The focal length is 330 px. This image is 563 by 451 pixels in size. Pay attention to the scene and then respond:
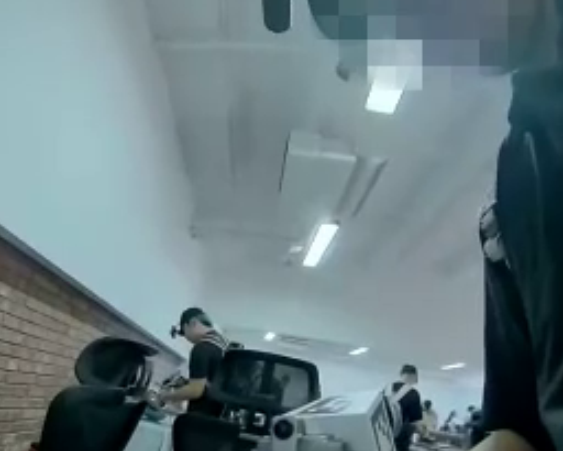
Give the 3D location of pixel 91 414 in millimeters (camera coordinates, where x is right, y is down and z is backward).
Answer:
(-467, 481, -658)

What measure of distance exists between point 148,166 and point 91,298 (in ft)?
3.54

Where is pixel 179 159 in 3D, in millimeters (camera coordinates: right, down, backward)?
(-961, -672, -3202)

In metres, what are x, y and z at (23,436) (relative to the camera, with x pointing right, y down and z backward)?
(-1.163, 0.973, -1.019)

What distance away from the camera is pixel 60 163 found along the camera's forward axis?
1203mm

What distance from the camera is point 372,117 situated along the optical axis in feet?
9.35

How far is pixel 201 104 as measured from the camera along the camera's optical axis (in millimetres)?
2741

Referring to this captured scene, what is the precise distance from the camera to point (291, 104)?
2.77 metres

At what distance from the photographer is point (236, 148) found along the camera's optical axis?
3.21 metres

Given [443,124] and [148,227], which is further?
[443,124]

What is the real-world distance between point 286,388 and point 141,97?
6.558ft

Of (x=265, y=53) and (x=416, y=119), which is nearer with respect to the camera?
(x=265, y=53)

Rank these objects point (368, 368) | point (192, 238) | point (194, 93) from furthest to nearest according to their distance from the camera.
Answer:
point (368, 368) → point (192, 238) → point (194, 93)

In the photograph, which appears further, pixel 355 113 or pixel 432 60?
pixel 355 113

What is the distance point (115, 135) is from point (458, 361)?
5.68 meters

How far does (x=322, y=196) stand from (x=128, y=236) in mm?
1866

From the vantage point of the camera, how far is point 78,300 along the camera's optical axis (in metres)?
1.62

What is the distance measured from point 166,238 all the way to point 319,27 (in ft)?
6.76

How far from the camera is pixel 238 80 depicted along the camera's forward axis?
2551mm

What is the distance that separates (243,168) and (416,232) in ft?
7.39

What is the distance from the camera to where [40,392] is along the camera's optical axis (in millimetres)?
1205

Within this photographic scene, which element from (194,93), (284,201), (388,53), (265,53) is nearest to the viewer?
(388,53)

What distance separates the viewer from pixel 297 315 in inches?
192.23
